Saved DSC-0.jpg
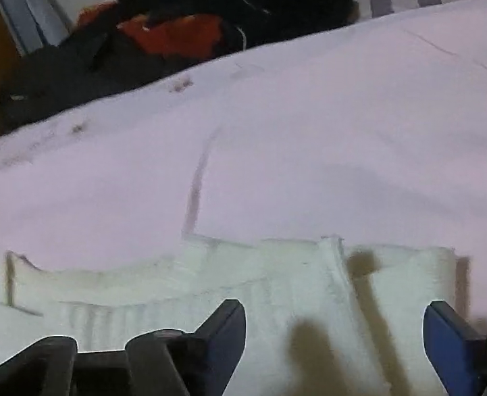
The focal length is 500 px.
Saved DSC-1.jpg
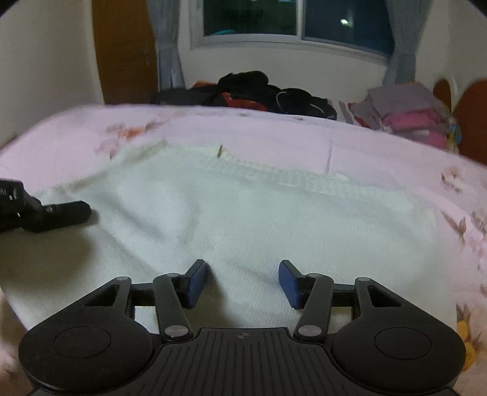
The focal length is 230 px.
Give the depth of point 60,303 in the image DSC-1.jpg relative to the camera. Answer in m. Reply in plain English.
The camera sees point 60,303 in the image DSC-1.jpg at a depth of 0.102 m.
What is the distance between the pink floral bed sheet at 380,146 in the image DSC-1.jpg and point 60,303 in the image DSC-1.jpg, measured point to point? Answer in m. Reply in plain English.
A string stretched from the pink floral bed sheet at 380,146 in the image DSC-1.jpg to point 60,303 in the image DSC-1.jpg would measure 0.408 m.
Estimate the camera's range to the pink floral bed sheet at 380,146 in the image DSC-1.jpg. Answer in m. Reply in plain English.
The pink floral bed sheet at 380,146 in the image DSC-1.jpg is at a depth of 0.289 m.
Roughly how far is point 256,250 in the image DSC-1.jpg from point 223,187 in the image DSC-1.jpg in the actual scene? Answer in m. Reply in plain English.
Point 223,187 in the image DSC-1.jpg lies at a distance from point 256,250 in the image DSC-1.jpg of about 0.078 m.
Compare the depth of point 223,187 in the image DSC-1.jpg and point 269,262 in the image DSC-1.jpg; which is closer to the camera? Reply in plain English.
Checking point 223,187 in the image DSC-1.jpg against point 269,262 in the image DSC-1.jpg, the one with less depth is point 269,262 in the image DSC-1.jpg.
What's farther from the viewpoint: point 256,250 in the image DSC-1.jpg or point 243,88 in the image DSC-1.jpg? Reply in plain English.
In terms of distance to the camera, between point 256,250 in the image DSC-1.jpg and point 243,88 in the image DSC-1.jpg the larger belongs to point 243,88 in the image DSC-1.jpg.
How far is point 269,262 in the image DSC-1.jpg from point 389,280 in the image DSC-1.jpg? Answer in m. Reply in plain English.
Measured point to point, point 269,262 in the image DSC-1.jpg and point 389,280 in the image DSC-1.jpg are 0.081 m apart.
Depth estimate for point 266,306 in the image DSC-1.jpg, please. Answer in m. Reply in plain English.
The estimated depth of point 266,306 in the image DSC-1.jpg from the camera is 0.111 m.
